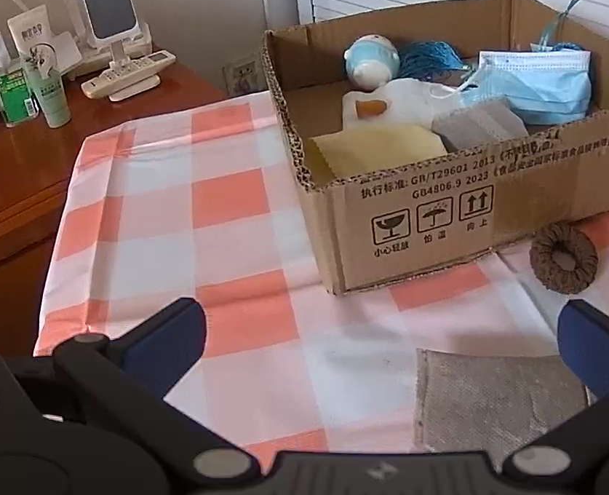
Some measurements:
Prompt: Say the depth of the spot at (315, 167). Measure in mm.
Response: 351 mm.

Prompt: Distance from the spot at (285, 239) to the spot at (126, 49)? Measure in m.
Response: 0.561 m.

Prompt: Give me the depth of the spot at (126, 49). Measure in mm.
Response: 754 mm.

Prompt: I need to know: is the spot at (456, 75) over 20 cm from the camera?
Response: Yes.

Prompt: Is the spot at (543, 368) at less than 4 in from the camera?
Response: No.

